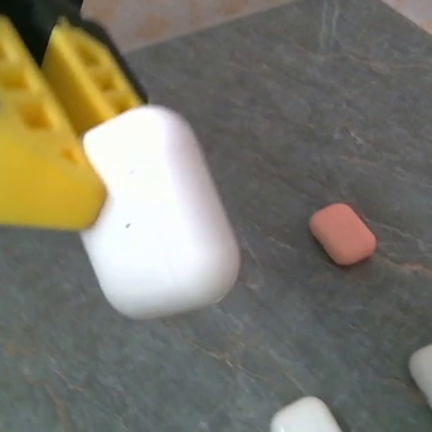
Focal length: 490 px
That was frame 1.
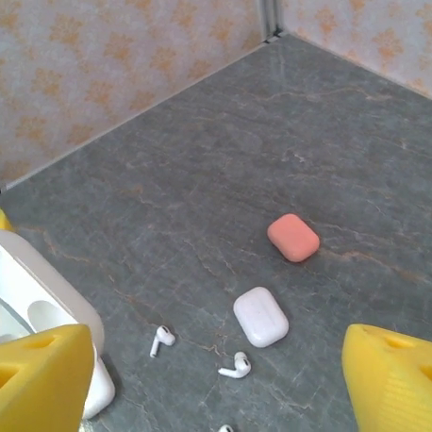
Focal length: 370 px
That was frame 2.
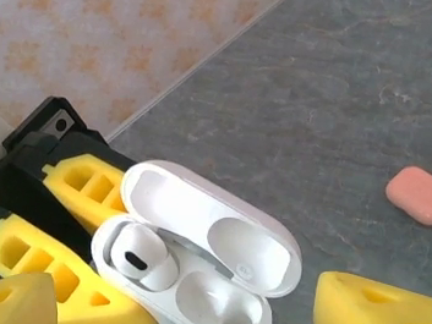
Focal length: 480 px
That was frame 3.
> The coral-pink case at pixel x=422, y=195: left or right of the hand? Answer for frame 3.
right
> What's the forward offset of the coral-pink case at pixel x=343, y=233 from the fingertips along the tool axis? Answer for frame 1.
~30.8 centimeters
